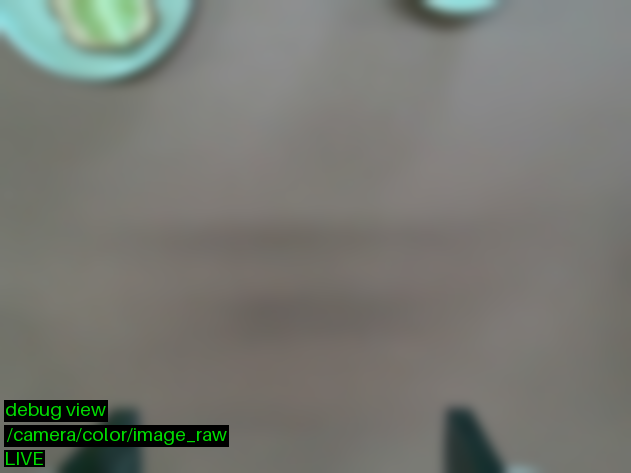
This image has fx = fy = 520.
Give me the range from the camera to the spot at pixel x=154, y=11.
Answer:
49.2 cm
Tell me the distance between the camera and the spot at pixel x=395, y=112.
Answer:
51.6 cm
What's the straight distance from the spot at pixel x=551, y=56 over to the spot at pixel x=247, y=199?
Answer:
33.6 cm
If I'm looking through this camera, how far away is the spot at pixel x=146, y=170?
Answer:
53.6 cm
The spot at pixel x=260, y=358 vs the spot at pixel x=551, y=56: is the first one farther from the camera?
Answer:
Yes
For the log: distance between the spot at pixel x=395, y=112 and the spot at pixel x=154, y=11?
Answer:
25.3 cm
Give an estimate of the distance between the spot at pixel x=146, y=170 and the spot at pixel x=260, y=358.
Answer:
23.7 cm
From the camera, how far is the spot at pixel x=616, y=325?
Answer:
56.1 cm
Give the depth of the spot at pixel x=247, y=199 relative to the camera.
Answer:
53.9 cm
